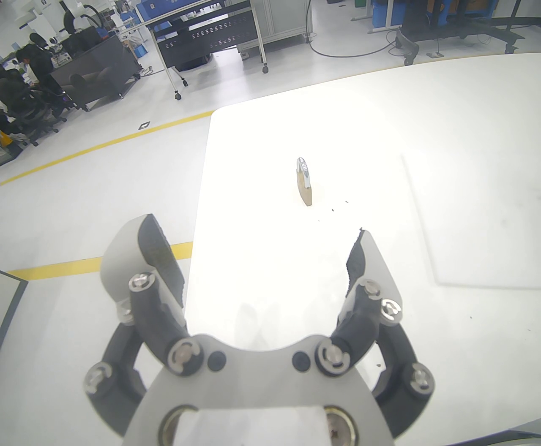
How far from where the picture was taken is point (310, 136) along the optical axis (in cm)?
37.7

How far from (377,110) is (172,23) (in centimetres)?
281.6

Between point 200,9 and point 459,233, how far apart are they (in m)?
2.876

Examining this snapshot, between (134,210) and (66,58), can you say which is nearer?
(134,210)

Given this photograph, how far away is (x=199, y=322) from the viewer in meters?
0.246

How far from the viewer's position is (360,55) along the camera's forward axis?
6.824 feet

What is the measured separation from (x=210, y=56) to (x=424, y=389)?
426.8cm

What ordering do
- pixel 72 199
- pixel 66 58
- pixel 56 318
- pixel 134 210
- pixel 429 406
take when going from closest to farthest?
pixel 429 406 < pixel 56 318 < pixel 134 210 < pixel 72 199 < pixel 66 58

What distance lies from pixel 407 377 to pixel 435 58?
280.3 centimetres

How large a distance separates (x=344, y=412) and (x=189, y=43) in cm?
299.5

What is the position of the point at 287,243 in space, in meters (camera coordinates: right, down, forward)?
(0.034, 0.029, 0.275)

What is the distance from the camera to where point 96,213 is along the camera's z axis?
1541 mm

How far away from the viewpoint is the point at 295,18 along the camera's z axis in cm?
248.1

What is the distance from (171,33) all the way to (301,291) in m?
2.973

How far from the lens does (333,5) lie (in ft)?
11.536

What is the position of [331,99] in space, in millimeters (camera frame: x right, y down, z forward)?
(148, -263, 423)

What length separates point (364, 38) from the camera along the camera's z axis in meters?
2.335

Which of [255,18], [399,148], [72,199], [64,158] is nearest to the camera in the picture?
[399,148]

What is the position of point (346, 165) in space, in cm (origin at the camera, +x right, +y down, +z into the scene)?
(13.4, -9.0, 31.9)

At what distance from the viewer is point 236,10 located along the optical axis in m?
1.991

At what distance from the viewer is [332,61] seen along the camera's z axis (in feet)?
6.976

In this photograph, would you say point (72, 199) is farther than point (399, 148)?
Yes

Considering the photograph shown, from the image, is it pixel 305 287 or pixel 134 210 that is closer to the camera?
pixel 305 287
